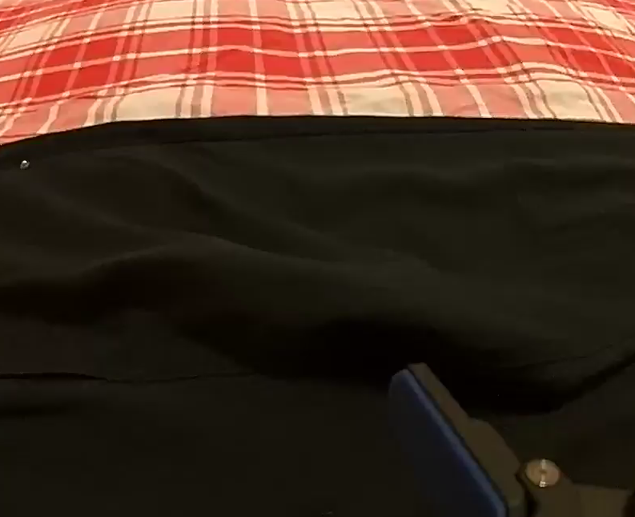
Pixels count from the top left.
Query: Between point (206, 347) and the red plaid bed at (277, 5), which is further from where the shot was taken? If something is missing from the image, reply "null".
Result: the red plaid bed at (277, 5)
Query: the depth at point (140, 41)? In cm, please. No need to be exact.
Result: approx. 40 cm
Query: What's the distance to point (241, 107) from the camera position? In cm, please. No need to be exact.
Result: approx. 34 cm
